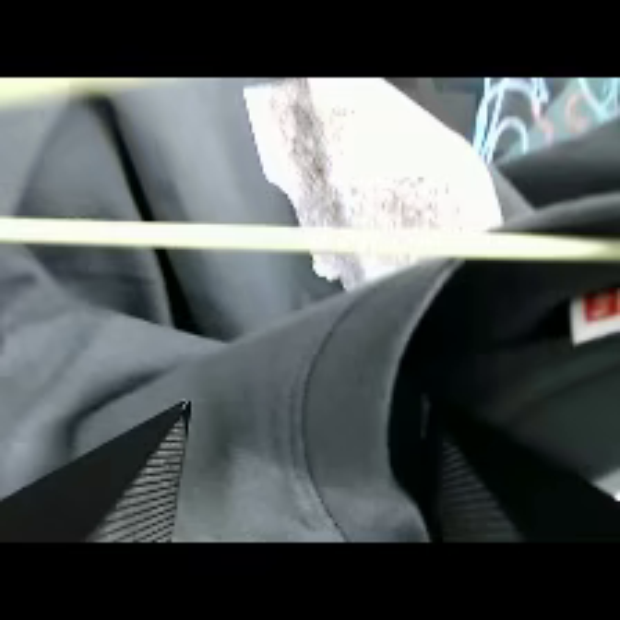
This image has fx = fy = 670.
> Estimate how far from the lens point (294, 195) is. Give it in centimeters. No need to be exact. Tell me briefly.
Roughly 30 centimetres from the viewpoint.
> How long would a straight line from point (106, 305) to point (192, 112) be? Give it in centimeters. No need to be exact. Answer in a sentence.
It comes to 9 centimetres.
> Who's closer to the camera, point (441, 114) or point (244, 211)? Answer in a sentence.
I'd say point (244, 211).
> Point (510, 109) or point (192, 112), which one's closer? Answer in a sentence.
Point (192, 112) is the nearer one.
> For point (106, 305) and point (590, 98), which is farther from the camera? Tell me briefly.
Farther: point (590, 98)
